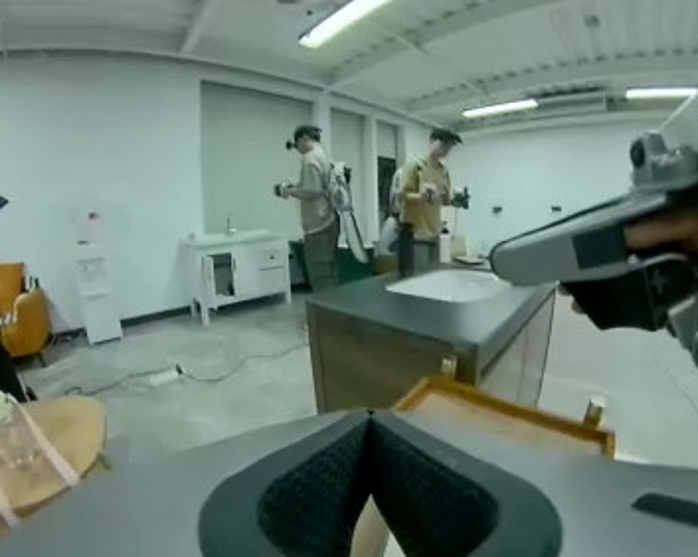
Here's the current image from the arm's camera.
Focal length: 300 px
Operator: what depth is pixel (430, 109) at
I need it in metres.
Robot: About 4.24 metres.
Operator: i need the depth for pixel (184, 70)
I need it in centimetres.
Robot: About 251 centimetres.
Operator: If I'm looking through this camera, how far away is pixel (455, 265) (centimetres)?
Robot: About 110 centimetres.
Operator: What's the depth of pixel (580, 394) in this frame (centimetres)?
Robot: About 133 centimetres.
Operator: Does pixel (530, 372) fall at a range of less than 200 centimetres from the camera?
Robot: Yes.
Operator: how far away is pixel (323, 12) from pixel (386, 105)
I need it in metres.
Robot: About 2.18 metres.
